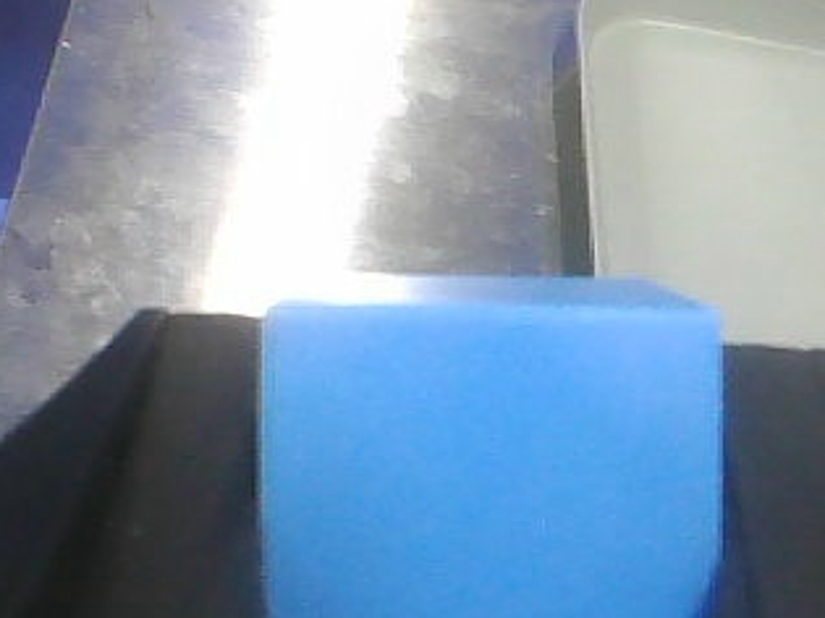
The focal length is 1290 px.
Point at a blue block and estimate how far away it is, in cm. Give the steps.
Position in the image: (493, 451)
Edges: (263, 527), (718, 527)
Size in the image = 718 - 263 = 455 px
Physical size ≈ 3.4 cm
Depth = focal length × physical size / size in the image = 1290 × 3.4 / 455 = 9.6 cm
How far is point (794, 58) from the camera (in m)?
0.402
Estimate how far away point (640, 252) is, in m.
0.342
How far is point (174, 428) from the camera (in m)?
0.102
